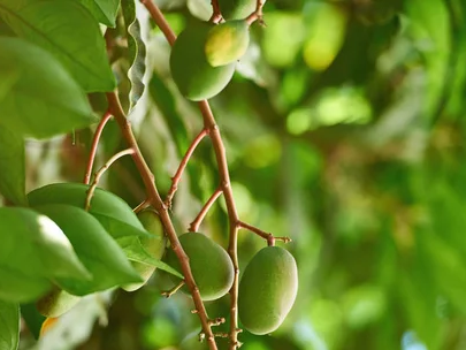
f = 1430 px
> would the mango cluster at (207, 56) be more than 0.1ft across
yes
